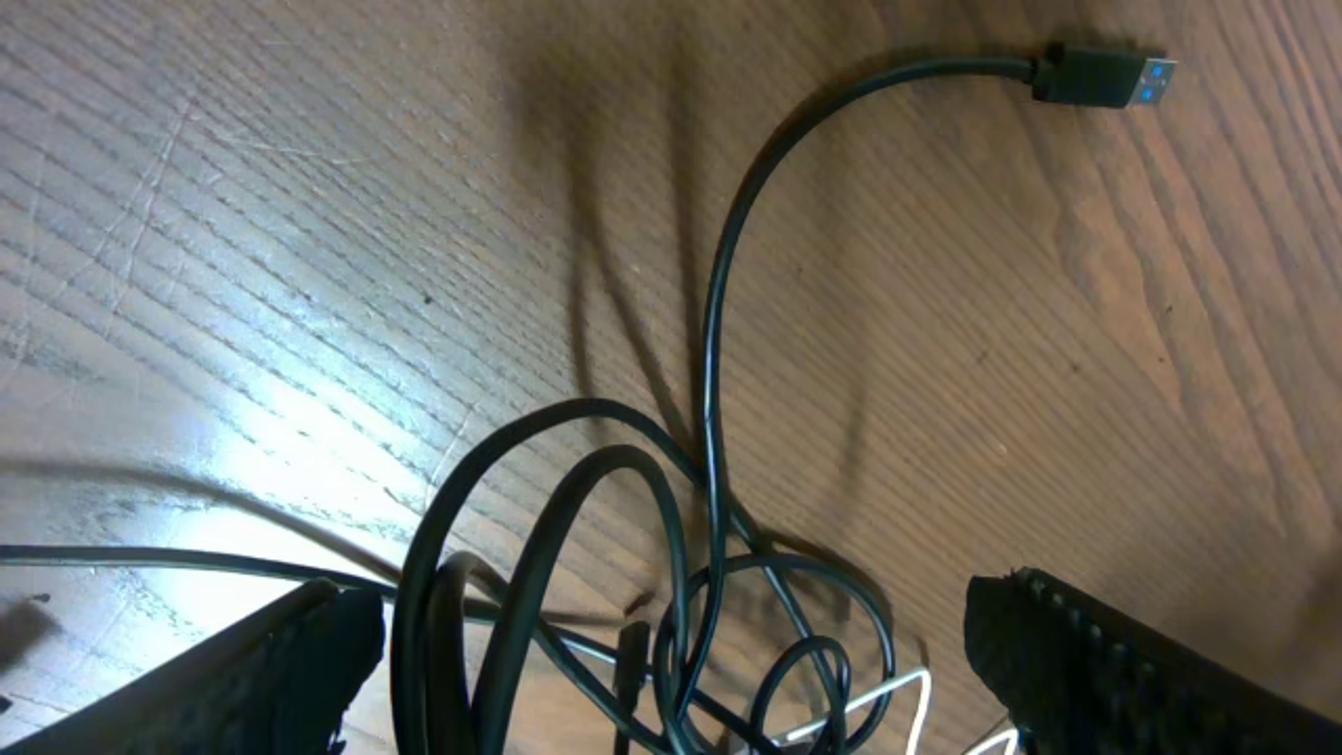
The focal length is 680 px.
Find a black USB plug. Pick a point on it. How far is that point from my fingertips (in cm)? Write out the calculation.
Where the fingertips would meet: pixel (669, 619), depth ~ 9.5 cm
Black USB plug: pixel (1087, 76), depth ~ 18.5 cm
Forward = object depth - fingertip depth = 18.5 - 9.5 = 9.0 cm
Right of the fingertips ~ 11.4 cm
Down from the fingertips ~ -11.7 cm
Total distance = sqrt(forward**2 + right**2 + down**2) = sqrt(9.0**2 + 11.4**2 + (-11.7)**2) = 18.7 cm
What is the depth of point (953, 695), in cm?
28.1
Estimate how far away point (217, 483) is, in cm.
17.5
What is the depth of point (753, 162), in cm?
17.6
